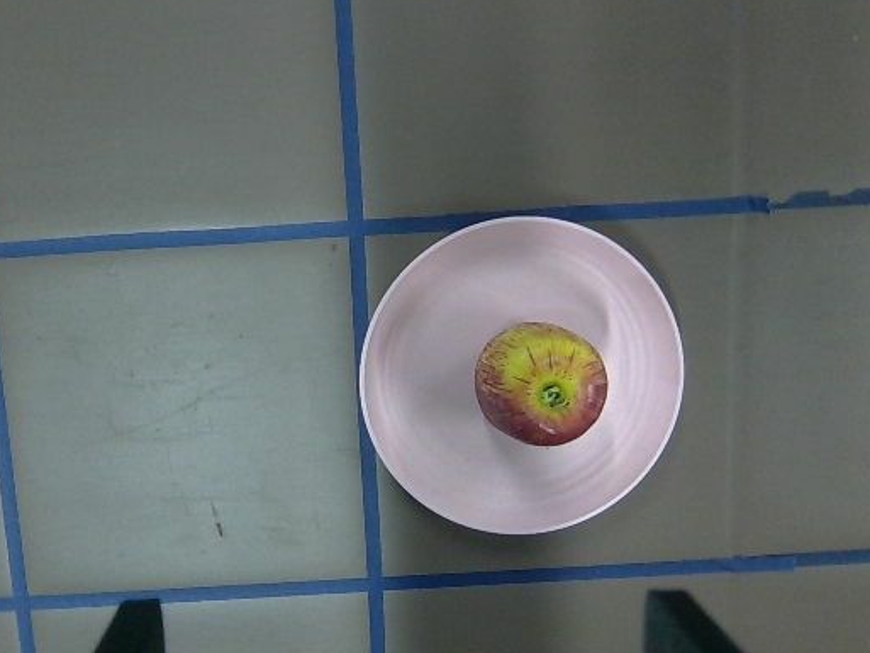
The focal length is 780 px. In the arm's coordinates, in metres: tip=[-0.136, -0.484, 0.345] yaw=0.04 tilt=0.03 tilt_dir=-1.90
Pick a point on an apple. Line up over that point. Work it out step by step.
Apple: at (541, 384)
Where the gripper would land: (364, 352)
Error right in the picture ≈ 0.098 m
Error up in the picture ≈ -0.012 m
Picture right, in the arm's axes = (cos(yaw), sin(yaw)) = (cos(0.04), sin(0.04)) = (0.999, 0.040)
Picture up, in the arm's axes = (-sin(yaw), cos(yaw)) = (-0.040, 0.999)
Move = error right * picture right + error up * picture up = 0.098 * (0.999, 0.040) + (-0.012) * (-0.040, 0.999) = (0.098, -0.008) m
Target = tip + move = (-0.136, -0.484) + (0.098, -0.008) = (-0.038, -0.492) m
Length of the move = sqrt(0.098^2 + (-0.008)^2) = 0.098 m
Already lined up (within 0.02 m)? 0.098 >= 0.02, so no
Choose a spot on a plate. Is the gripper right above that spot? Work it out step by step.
Plate: at (433, 431)
Where the gripper would land: (364, 352)
Error right in the picture ≈ 0.045 m
Error up in the picture ≈ -0.056 m
Picture right, in the arm's axes = (cos(yaw), sin(yaw)) = (cos(0.04), sin(0.04)) = (0.999, 0.040)
Picture up, in the arm's axes = (-sin(yaw), cos(yaw)) = (-0.040, 0.999)
Move = error right * picture right + error up * picture up = 0.045 * (0.999, 0.040) + (-0.056) * (-0.040, 0.999) = (0.047, -0.054) m
Target = tip + move = (-0.136, -0.484) + (0.047, -0.054) = (-0.089, -0.538) m
Length of the move = sqrt(0.047^2 + (-0.054)^2) = 0.072 m
Lined up (within 0.02 m)? 0.072 >= 0.02, so no
